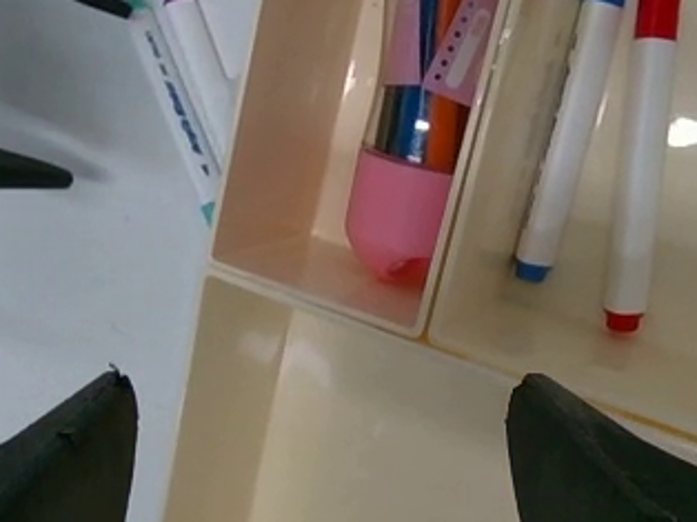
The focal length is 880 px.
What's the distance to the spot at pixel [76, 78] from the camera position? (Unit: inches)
15.1 in
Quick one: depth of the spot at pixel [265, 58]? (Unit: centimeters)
26.3 cm
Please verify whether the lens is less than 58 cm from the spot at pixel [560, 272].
yes
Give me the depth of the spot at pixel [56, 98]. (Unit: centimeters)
39.0 cm
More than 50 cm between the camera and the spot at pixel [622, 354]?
no
